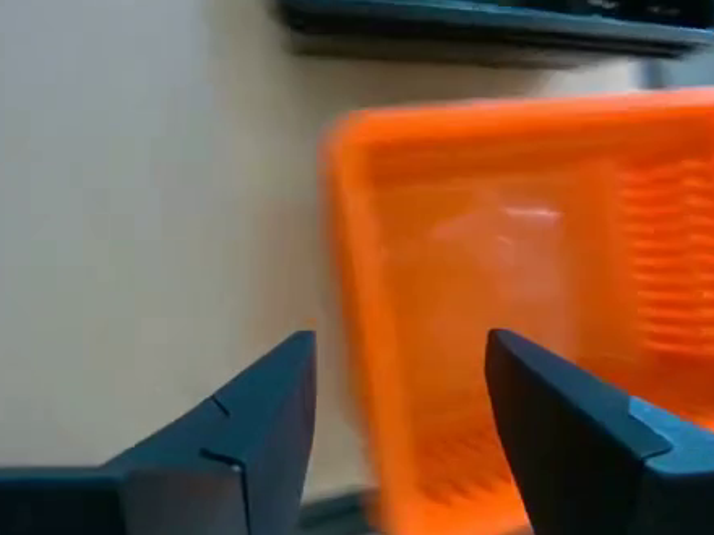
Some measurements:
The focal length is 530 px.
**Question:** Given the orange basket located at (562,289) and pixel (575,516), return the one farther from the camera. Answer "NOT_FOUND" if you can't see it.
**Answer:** orange basket located at (562,289)

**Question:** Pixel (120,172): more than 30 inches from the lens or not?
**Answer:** No.

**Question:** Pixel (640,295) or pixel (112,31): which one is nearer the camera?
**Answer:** pixel (112,31)

